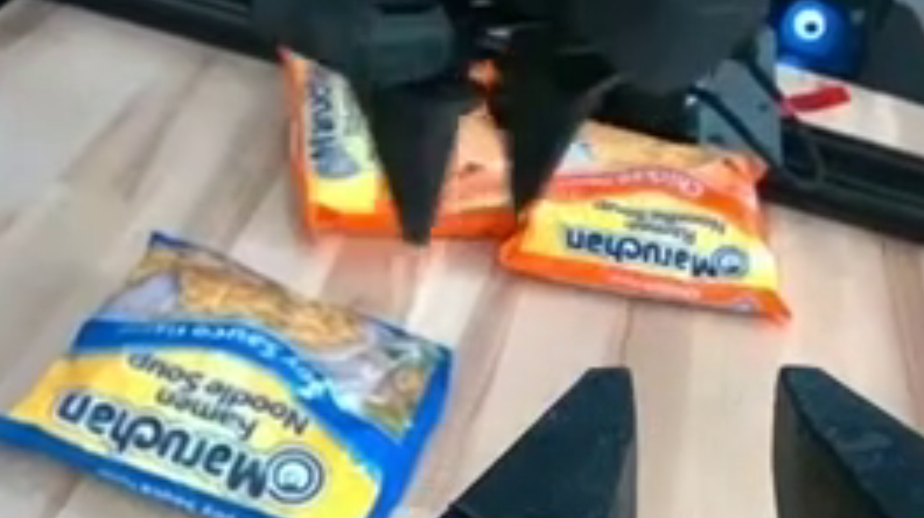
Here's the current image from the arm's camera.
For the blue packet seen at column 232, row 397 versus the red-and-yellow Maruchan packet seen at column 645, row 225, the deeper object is the red-and-yellow Maruchan packet.
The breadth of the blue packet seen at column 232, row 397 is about 5.3 inches.
